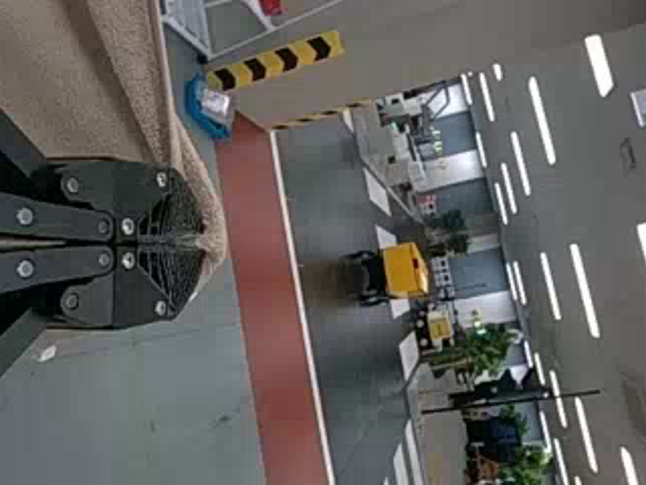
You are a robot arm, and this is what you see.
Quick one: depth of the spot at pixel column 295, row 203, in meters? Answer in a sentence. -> The z-distance from the camera to the spot at pixel column 295, row 203 is 3.627 meters.
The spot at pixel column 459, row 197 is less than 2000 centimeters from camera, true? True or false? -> True
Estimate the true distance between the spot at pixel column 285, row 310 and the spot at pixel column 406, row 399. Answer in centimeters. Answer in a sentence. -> The Euclidean distance from the spot at pixel column 285, row 310 to the spot at pixel column 406, row 399 measures 396.2 centimeters.
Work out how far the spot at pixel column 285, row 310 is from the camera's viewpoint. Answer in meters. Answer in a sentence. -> The camera sees the spot at pixel column 285, row 310 at a depth of 2.961 meters.
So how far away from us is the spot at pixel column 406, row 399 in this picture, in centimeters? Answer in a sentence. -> Seen from the camera, the spot at pixel column 406, row 399 lies at a depth of 619.0 centimeters.
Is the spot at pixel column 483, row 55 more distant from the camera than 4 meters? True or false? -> False
